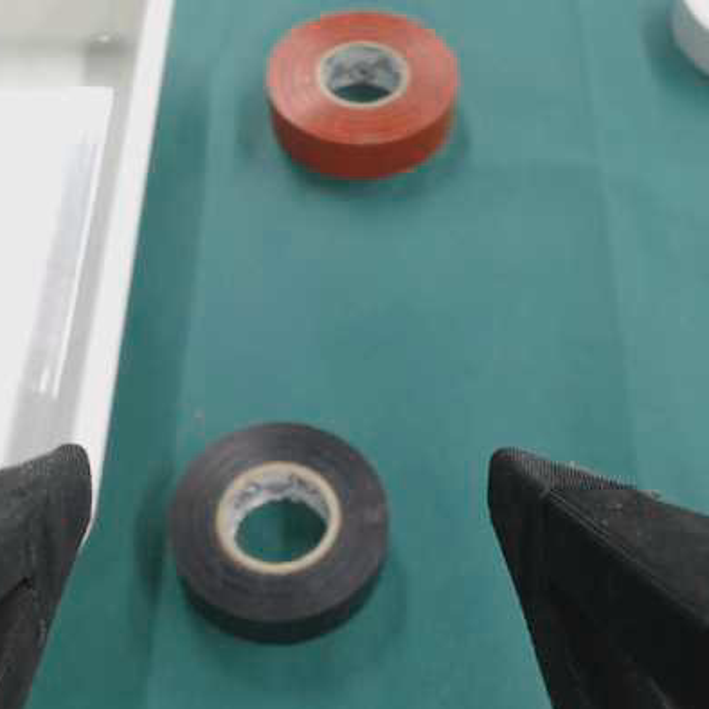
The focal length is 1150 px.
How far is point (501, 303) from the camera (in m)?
0.406
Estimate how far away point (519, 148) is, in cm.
44.5
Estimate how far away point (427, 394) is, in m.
0.387
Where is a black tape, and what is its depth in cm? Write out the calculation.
Position in the image: (278, 459)
Opposite edges: (278, 423), (278, 641)
Size in the image = 641 - 423 = 218 px
Actual size: about 6.8 cm
Distance = focal length * actual size / size in the image = 1150 * 6.8 / 218 = 35.9 cm
